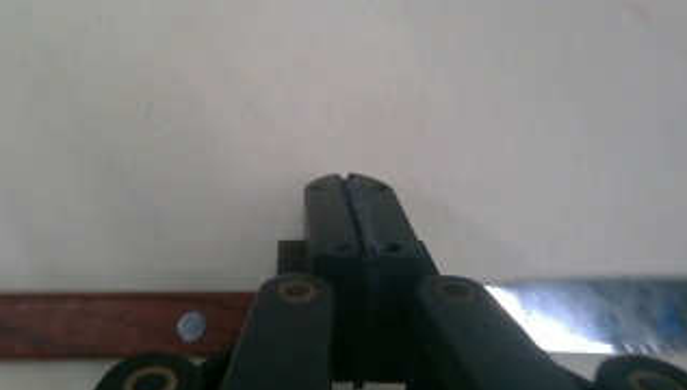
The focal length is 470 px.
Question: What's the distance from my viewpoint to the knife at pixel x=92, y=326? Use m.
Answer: 0.105 meters

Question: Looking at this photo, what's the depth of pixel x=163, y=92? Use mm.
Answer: 125 millimeters

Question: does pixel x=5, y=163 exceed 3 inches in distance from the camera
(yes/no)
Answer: yes

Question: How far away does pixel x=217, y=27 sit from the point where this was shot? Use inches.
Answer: 5.0 inches

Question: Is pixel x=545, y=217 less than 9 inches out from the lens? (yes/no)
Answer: yes

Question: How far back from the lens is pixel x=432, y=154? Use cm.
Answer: 11.9 centimeters

